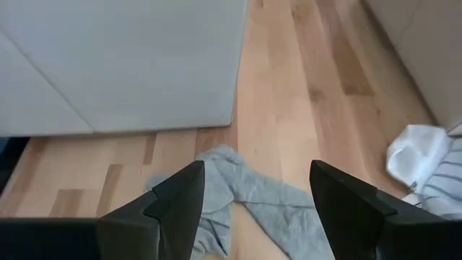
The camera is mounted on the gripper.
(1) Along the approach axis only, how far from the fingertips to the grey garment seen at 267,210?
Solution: Roughly 8.2 centimetres.
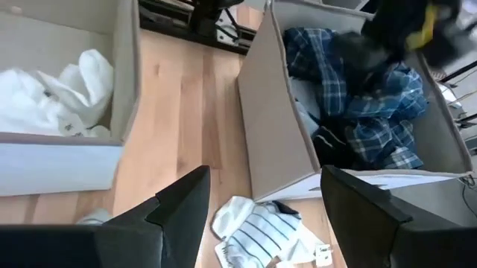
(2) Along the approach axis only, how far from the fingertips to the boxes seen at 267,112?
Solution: Roughly 27.3 centimetres.
